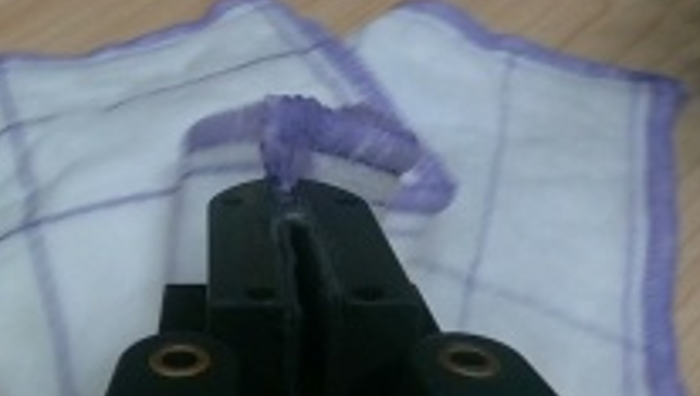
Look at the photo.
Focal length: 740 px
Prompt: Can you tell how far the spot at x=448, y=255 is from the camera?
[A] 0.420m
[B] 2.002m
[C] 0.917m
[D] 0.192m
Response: D

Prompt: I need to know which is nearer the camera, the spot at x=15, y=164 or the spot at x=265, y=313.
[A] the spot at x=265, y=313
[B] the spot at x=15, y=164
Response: A

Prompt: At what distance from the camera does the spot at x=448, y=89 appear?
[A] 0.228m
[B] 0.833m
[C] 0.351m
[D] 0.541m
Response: A

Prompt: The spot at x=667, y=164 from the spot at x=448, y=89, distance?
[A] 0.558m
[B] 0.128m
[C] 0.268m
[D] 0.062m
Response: D

